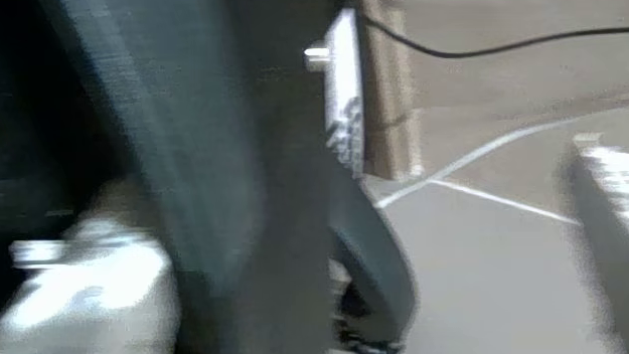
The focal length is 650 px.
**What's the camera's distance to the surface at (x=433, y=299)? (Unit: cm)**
About 51 cm.

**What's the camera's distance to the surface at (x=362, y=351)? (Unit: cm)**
About 49 cm.

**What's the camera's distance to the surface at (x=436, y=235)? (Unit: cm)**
About 55 cm.

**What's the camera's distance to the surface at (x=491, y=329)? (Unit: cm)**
About 48 cm.

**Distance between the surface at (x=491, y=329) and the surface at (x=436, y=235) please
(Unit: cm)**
About 10 cm.

